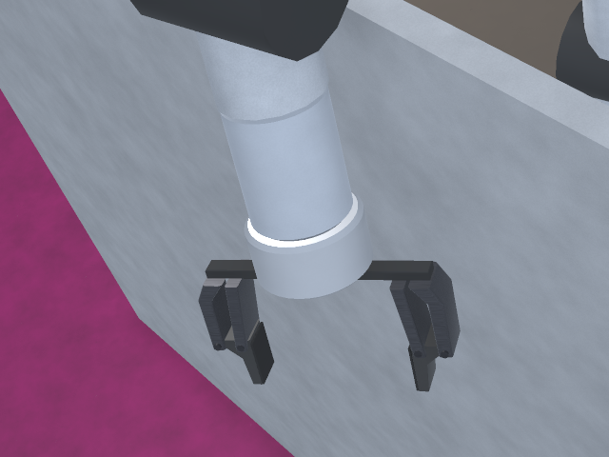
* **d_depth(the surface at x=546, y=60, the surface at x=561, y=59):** 15 centimeters
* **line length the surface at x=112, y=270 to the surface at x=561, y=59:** 92 centimeters
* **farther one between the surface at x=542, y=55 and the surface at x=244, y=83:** the surface at x=542, y=55
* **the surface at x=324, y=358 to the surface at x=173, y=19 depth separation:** 57 centimeters
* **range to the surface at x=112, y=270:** 171 centimeters
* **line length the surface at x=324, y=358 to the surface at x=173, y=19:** 62 centimeters
